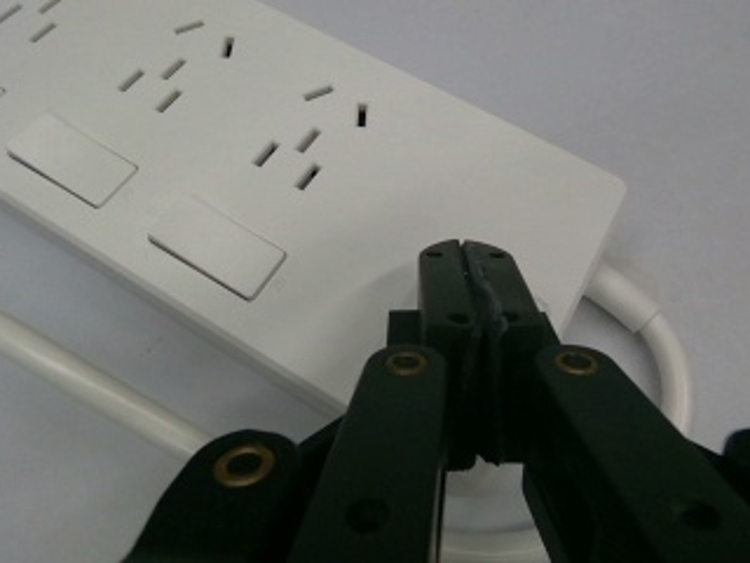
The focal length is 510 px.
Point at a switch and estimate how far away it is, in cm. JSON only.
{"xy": [52, 146], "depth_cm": 12.3}
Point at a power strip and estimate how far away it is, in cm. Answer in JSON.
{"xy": [244, 165], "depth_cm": 12.4}
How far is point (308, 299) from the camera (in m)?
0.111
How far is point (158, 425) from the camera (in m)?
0.099
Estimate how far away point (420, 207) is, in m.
0.122
